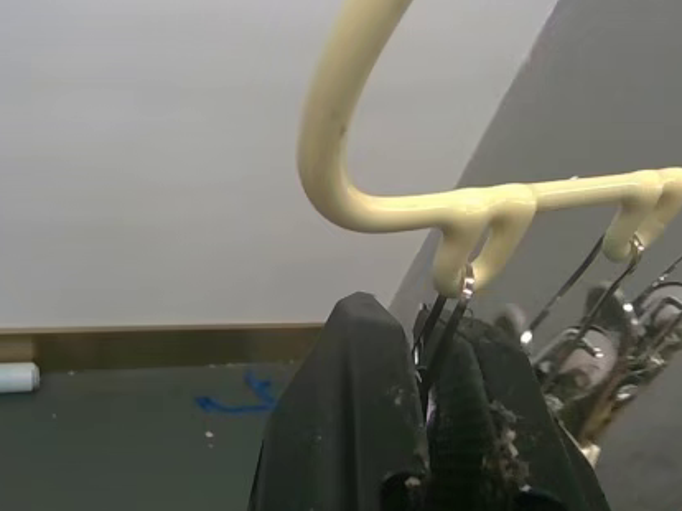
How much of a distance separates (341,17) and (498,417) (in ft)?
0.148

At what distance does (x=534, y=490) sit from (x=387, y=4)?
1.97 inches

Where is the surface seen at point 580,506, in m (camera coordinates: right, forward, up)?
(0.023, 0.061, -0.024)

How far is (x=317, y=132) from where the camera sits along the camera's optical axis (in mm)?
76

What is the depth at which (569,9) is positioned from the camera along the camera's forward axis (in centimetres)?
88.5

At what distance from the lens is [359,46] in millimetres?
68

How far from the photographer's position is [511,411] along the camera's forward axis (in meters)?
0.070

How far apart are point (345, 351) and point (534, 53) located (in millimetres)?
958

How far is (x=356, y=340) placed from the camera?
0.252 ft

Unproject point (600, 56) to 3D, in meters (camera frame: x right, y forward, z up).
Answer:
(0.344, 0.864, 0.263)

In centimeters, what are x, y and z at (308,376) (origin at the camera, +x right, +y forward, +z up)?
(-0.4, 7.3, -1.4)

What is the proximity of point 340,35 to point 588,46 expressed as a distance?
35.78 inches

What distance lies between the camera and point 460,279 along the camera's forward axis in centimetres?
9.0

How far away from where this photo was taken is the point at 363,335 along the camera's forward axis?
0.078 metres

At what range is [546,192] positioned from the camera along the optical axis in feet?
0.313

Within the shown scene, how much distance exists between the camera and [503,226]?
9.0 centimetres
